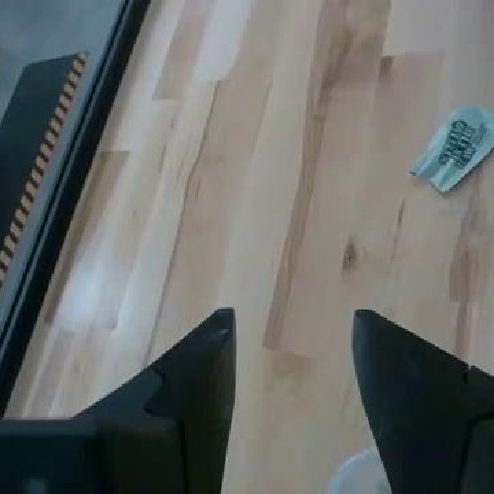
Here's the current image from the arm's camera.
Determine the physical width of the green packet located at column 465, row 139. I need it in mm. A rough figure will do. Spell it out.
Thirty-three millimetres
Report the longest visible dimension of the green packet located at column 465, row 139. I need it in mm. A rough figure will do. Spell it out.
Fifty-seven millimetres
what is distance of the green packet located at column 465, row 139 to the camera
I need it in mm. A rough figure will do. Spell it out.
Two hundred sixty-eight millimetres
